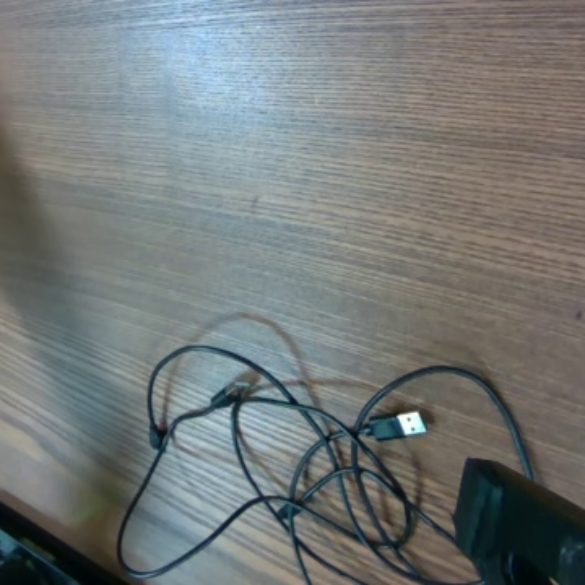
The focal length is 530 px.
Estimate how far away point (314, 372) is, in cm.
31.5
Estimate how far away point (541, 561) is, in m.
0.07
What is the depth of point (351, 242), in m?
0.28
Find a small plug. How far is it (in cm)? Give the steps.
Pixel: (385, 428)
Endpoints: (362, 431), (424, 422)
Size in the image = √((424 - 362)² + (431 - 422)²) = 63 px
True size ≈ 3.5 cm
Depth = focal length · true size / size in the image = 530 · 3.5 / 63 = 29.4 cm
